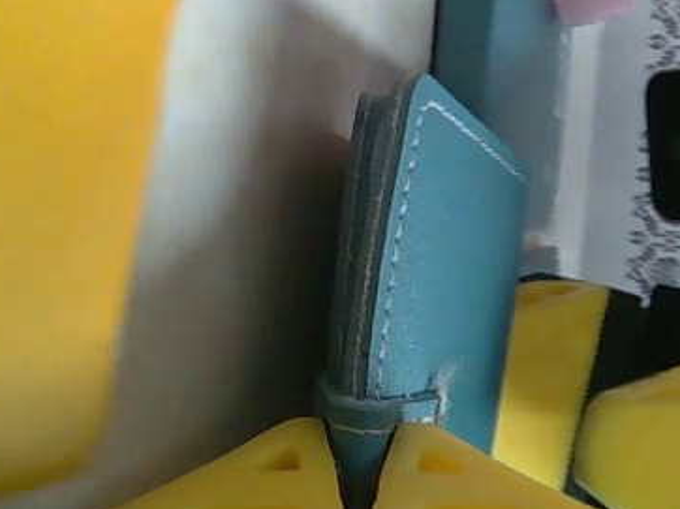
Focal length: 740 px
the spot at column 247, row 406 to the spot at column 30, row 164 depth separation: 2 in
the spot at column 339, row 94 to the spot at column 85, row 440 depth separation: 2 in
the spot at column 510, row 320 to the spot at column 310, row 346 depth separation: 1 in
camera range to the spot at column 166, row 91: 3 in
